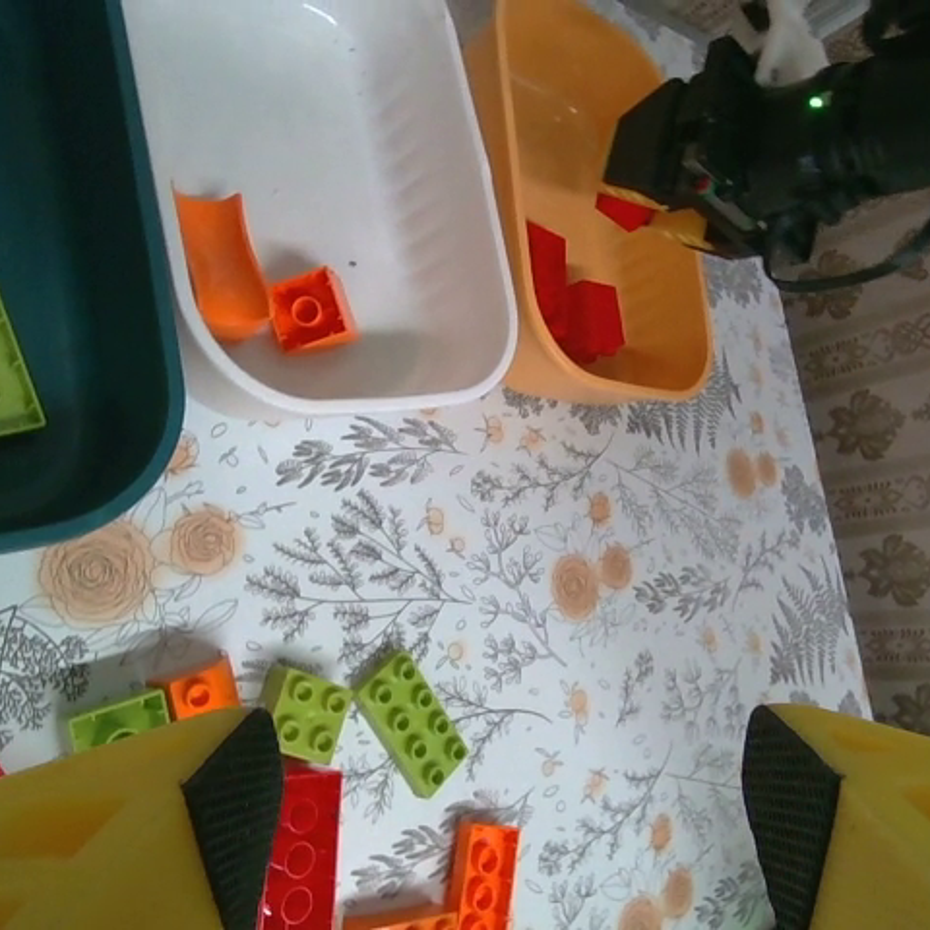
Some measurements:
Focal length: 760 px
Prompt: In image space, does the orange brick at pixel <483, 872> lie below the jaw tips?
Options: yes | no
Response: yes

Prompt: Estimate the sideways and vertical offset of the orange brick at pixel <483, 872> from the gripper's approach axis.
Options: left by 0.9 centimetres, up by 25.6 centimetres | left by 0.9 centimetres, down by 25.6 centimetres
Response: left by 0.9 centimetres, down by 25.6 centimetres

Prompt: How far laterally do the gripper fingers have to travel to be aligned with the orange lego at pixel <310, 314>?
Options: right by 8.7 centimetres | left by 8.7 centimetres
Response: left by 8.7 centimetres

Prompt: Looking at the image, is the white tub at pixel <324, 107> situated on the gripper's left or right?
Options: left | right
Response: left

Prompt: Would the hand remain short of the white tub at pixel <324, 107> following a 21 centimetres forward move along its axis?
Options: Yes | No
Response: Yes

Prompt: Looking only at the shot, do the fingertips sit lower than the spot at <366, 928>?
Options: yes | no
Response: no

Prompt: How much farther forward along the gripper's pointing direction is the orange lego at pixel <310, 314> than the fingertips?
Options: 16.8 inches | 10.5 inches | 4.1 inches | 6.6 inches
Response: 10.5 inches

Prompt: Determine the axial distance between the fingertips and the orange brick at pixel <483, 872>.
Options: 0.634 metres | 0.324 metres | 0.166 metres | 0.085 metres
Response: 0.166 metres

